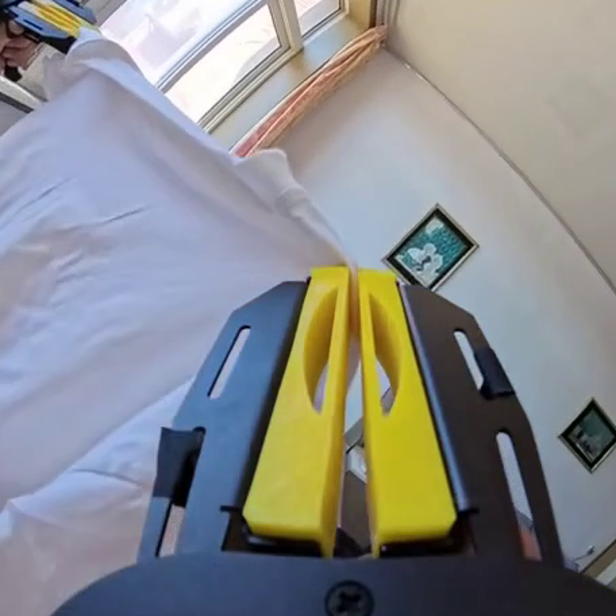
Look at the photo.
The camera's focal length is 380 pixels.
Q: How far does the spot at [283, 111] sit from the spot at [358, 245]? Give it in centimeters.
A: 104.2 centimeters.
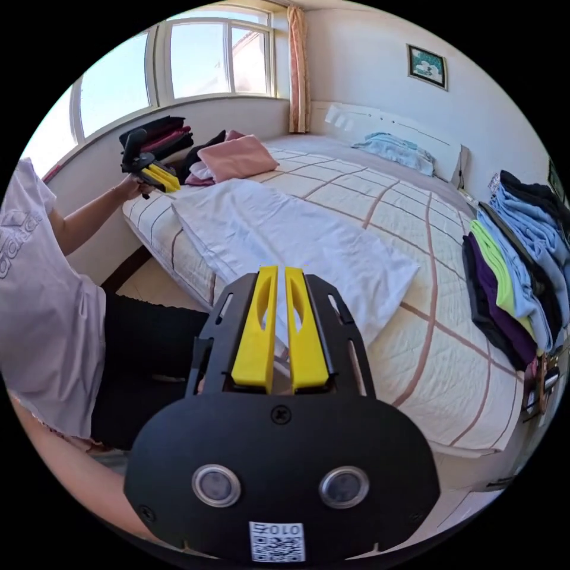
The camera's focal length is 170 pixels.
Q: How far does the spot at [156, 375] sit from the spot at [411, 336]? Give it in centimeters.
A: 47.2 centimeters.
